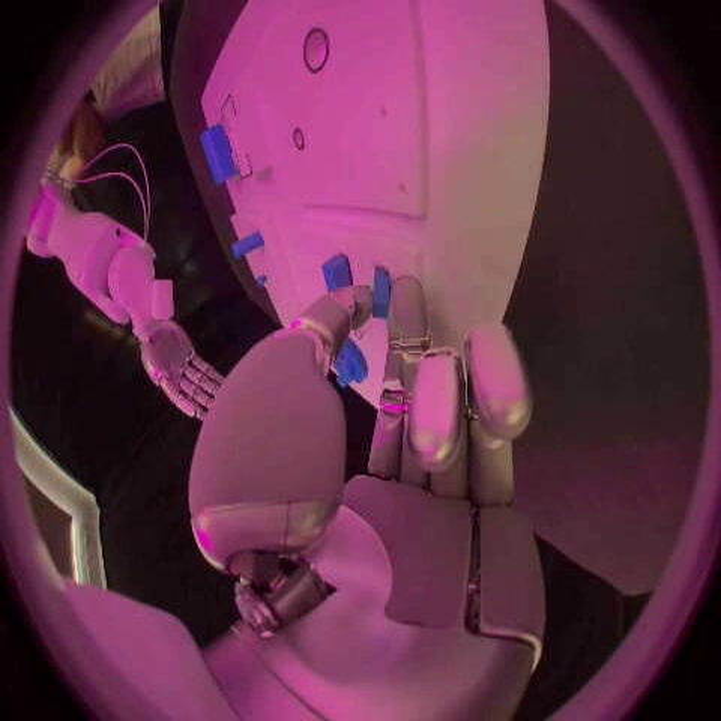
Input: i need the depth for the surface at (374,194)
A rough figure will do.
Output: That's 10 centimetres.
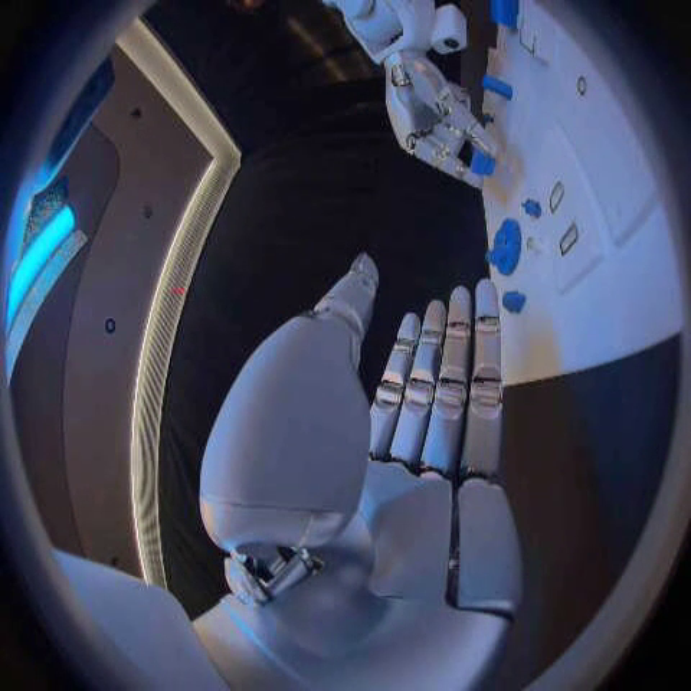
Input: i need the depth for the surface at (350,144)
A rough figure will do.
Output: That's 100 centimetres.
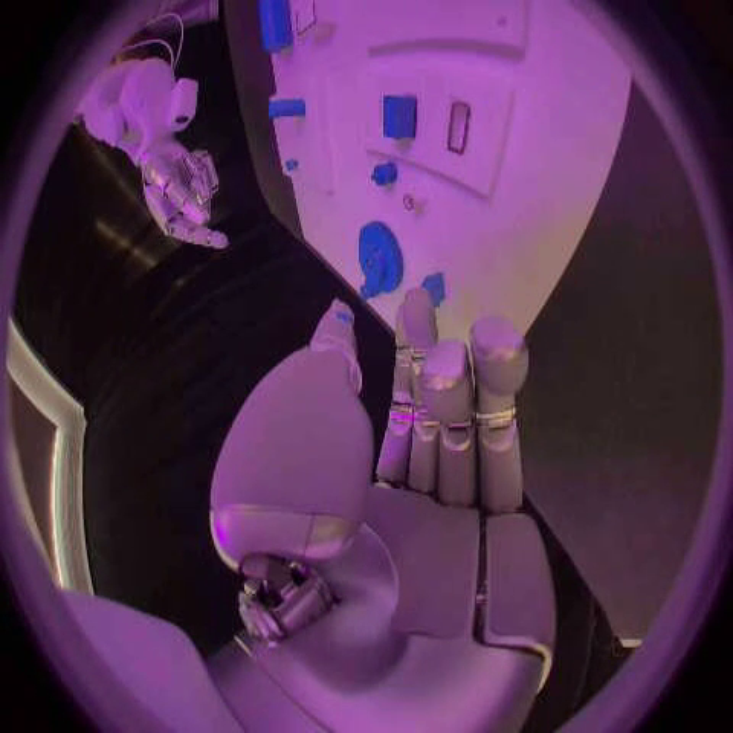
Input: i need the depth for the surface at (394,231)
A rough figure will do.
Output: That's 18 centimetres.
